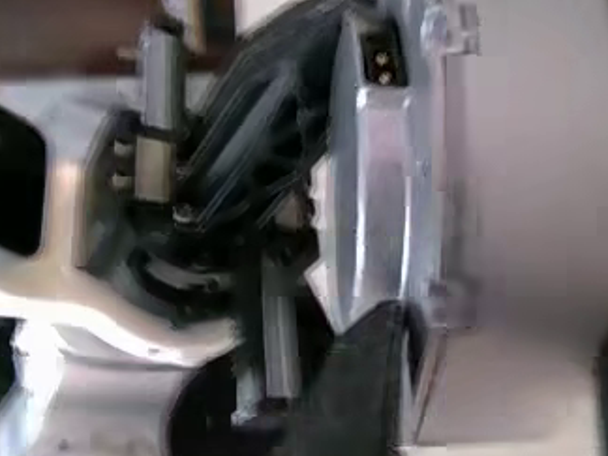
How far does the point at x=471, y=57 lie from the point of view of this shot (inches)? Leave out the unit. 3.1
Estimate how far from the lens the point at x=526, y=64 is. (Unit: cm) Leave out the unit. 7.9
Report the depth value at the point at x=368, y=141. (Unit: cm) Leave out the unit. 9.8
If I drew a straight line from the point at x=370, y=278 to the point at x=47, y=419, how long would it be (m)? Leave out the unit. 0.198
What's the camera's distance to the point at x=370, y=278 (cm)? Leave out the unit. 10.0
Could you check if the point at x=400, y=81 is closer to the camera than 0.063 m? no
